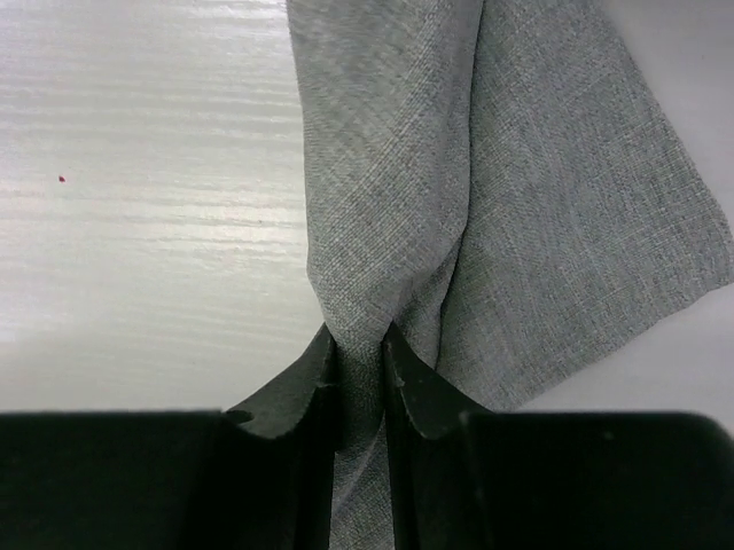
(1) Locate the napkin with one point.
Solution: (528, 206)
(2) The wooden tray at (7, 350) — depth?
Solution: No wooden tray visible.
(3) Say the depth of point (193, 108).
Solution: Roughly 146 mm.
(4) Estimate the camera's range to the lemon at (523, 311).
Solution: No lemon in view.
